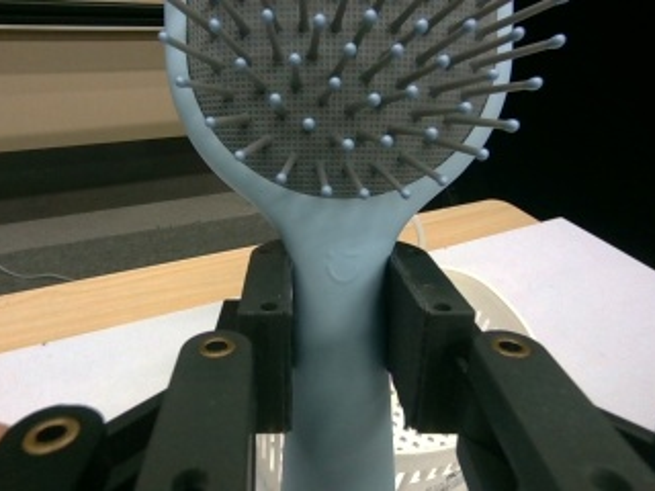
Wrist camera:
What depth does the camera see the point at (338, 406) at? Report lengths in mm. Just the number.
88
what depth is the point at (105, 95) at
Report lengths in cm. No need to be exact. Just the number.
139
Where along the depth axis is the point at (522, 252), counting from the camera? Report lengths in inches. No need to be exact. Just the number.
21
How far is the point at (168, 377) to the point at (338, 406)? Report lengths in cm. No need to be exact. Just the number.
27
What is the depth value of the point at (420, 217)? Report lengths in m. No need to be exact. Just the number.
0.60
